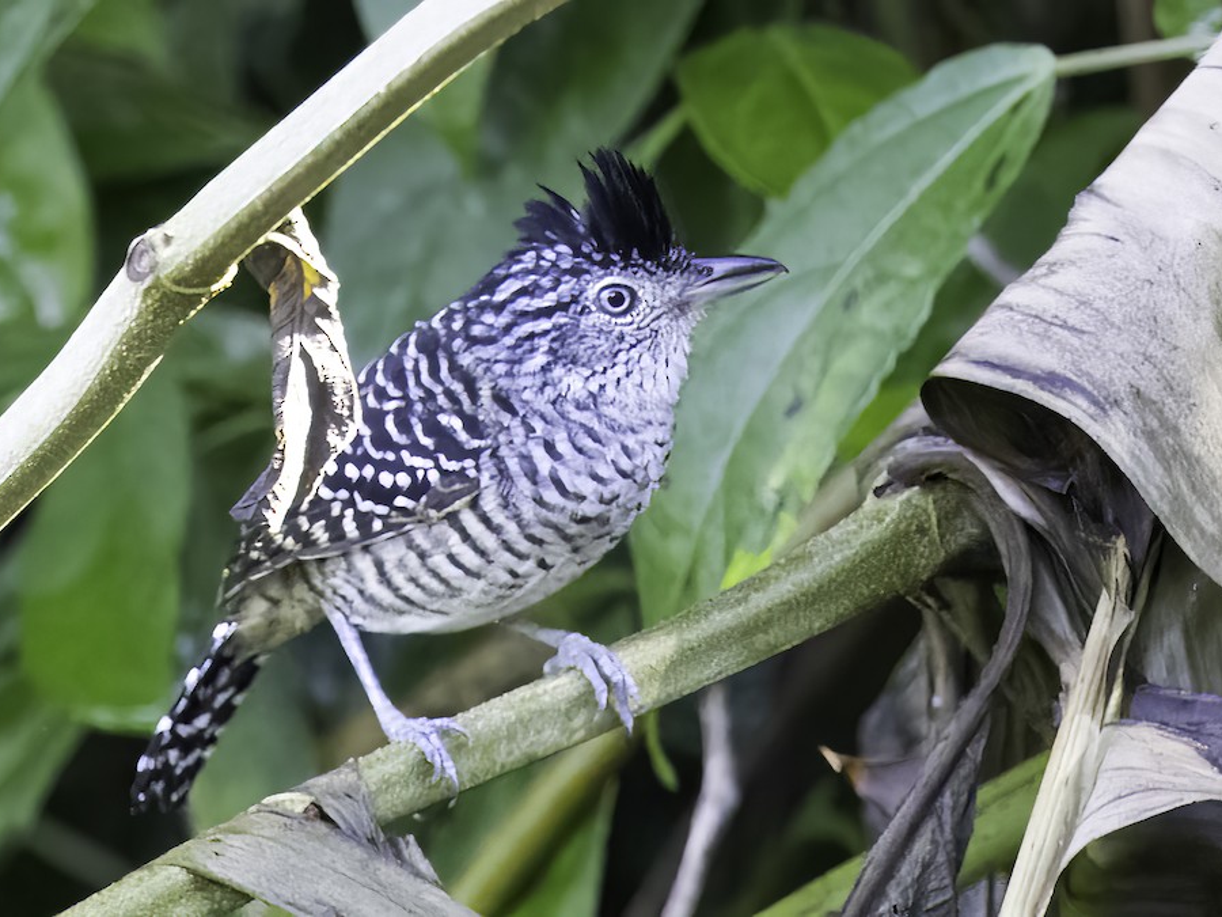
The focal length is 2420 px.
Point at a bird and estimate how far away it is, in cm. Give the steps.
Position in the image: (477, 468)
Edge pixels: (164, 810), (678, 242)
Size in pixels = sqrt((678 - 164)^2 + (810 - 242)^2) = 766 px
Actual size: about 14.7 cm
Depth = focal length * actual size / size in pixels = 2420 * 14.7 / 766 = 46.4 cm
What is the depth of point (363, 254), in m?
0.53
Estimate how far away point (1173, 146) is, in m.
0.38
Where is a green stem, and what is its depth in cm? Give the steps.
Position in the image: (655, 662)
Edge pixels: (80, 916), (974, 518)
Size in pixels = sqrt((974 - 80)^2 + (916 - 518)^2) = 979 px
Actual size: about 15.9 cm
Depth = focal length * actual size / size in pixels = 2420 * 15.9 / 979 = 39.3 cm
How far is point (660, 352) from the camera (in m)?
0.47
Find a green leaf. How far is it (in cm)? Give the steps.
Position in the image: (832, 310)
Edge pixels: (646, 618), (1008, 46)
Size in pixels = sqrt((1008 - 646)^2 + (618 - 46)^2) = 677 px
Actual size: about 12.6 cm
Depth = focal length * actual size / size in pixels = 2420 * 12.6 / 677 = 45.0 cm
